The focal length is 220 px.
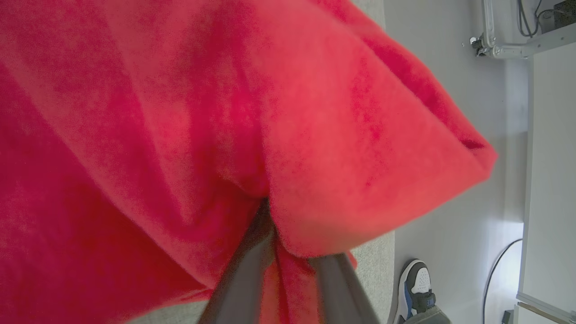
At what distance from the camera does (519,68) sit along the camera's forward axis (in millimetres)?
680
